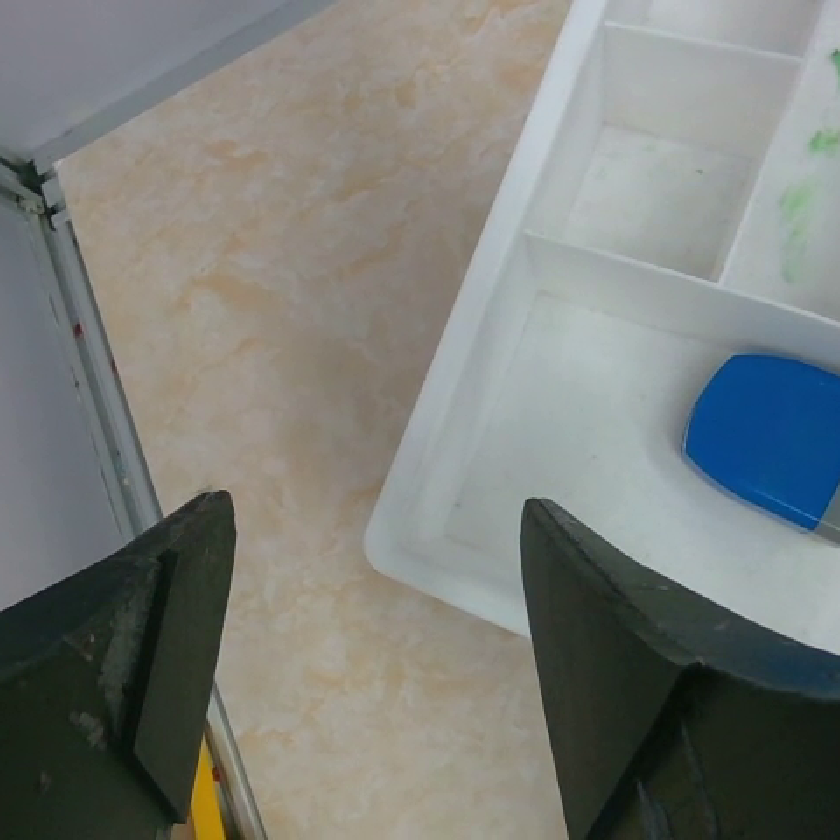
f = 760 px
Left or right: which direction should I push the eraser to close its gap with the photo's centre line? Left
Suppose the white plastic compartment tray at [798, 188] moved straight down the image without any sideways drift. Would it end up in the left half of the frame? No
